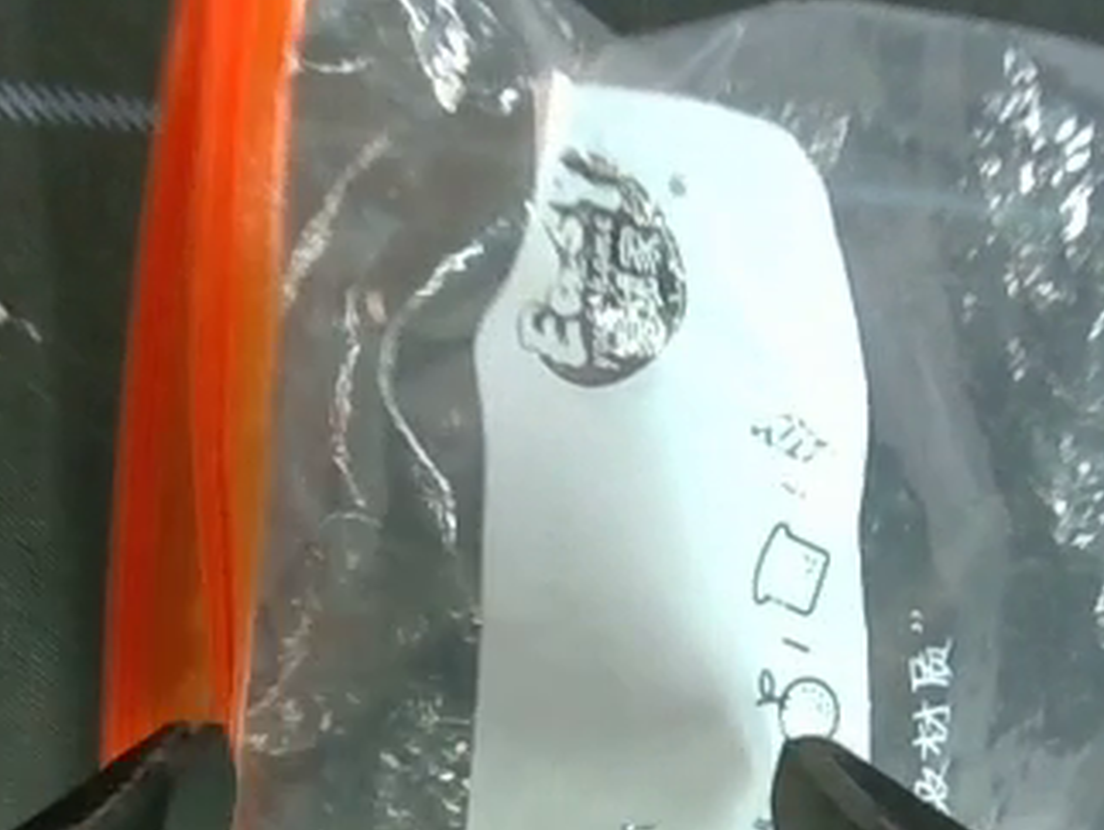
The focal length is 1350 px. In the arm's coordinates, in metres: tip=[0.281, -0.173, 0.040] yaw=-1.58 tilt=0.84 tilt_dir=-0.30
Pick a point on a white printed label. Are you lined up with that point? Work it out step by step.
White printed label: pixel (680, 632)
Where the gripper would land if lowered vertically: (433, 727)
Gap right in the image ≈ 0.026 m
Gap up in the image ≈ 0.014 m
Image right, in the arm's axes = (cos(yaw), sin(yaw)) = (cos(-1.58), sin(-1.58)) = (-0.009, -1.000)
Image up, in the arm's axes = (-sin(yaw), cos(yaw)) = (1.000, -0.009)
Move = gap right × image right + gap up × image up = 0.026 × (-0.009, -1.000) + 0.014 × (1.000, -0.009) = (0.014, -0.026) m
Target = tip + move = (0.281, -0.173) + (0.014, -0.026) = (0.295, -0.199) m
Distance to move = √(0.014² + (-0.026)²) = 0.030 m
Lined up (within 0.02 m)? 0.030 ≥ 0.02, so no
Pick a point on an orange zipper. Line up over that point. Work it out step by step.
Orange zipper: pixel (200, 289)
Where the gripper would land if lowered vertically: (433, 727)
Gap right in the image ≈ -0.029 m
Gap up in the image ≈ 0.055 m
Image right, in the arm's axes = (cos(yaw), sin(yaw)) = (cos(-1.58), sin(-1.58)) = (-0.009, -1.000)
Image up, in the arm's axes = (-sin(yaw), cos(yaw)) = (1.000, -0.009)
Move = gap right × image right + gap up × image up = -0.029 × (-0.009, -1.000) + 0.055 × (1.000, -0.009) = (0.055, 0.029) m
Target = tip + move = (0.281, -0.173) + (0.055, 0.029) = (0.336, -0.144) m
Distance to move = √(0.055² + 0.029²) = 0.062 m
Lined up already (within 0.02 m)? 0.062 ≥ 0.02, so no
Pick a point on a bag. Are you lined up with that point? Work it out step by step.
Bag: pixel (1074, 392)
Where the gripper would land if lowered vertically: (433, 727)
Gap right in the image ≈ 0.099 m
Gap up in the image ≈ 0.046 m
Image right, in the arm's axes = (cos(yaw), sin(yaw)) = (cos(-1.58), sin(-1.58)) = (-0.009, -1.000)
Image up, in the arm's axes = (-sin(yaw), cos(yaw)) = (1.000, -0.009)
Move = gap right × image right + gap up × image up = 0.099 × (-0.009, -1.000) + 0.046 × (1.000, -0.009) = (0.045, -0.099) m
Target = tip + move = (0.281, -0.173) + (0.045, -0.099) = (0.326, -0.272) m
Distance to move = √(0.045² + (-0.099)²) = 0.109 m
Lined up (within 0.02 m)? 0.109 ≥ 0.02, so no
